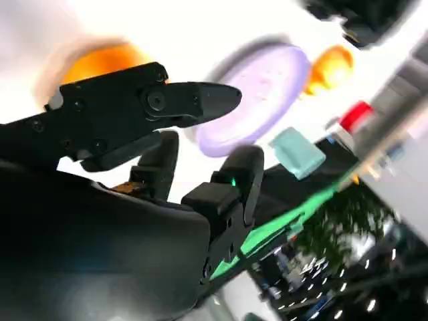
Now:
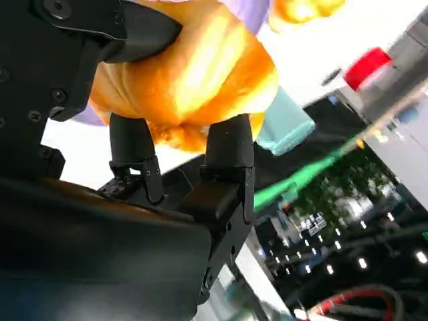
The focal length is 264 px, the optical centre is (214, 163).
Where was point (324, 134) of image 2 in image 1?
[325, 168]
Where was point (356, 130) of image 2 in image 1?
[352, 165]
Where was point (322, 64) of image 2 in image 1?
[324, 114]
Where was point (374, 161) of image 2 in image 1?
[371, 197]
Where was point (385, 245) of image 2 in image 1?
[391, 287]
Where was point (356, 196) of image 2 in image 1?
[357, 232]
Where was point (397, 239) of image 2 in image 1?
[403, 280]
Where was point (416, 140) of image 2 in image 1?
[406, 176]
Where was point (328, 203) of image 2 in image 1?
[330, 242]
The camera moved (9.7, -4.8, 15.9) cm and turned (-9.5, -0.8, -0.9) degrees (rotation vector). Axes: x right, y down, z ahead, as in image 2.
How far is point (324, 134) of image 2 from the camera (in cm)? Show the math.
Match in image 1: (325, 168)
Lens distortion: small
Without the rotation = (325, 168) rotated by (9.5, 0.8, 0.9) degrees = (331, 126)
Disparity in y = 126 - 134 = -8 px, too small to triangulate
Estimated depth: about 91.4 cm
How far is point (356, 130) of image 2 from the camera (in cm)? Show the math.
Match in image 1: (352, 165)
Lens distortion: small
Without the rotation = (352, 165) rotated by (9.5, 0.8, 0.9) degrees = (359, 123)
Disparity in y = 123 - 130 = -7 px, too small to triangulate
Estimated depth: about 93.6 cm
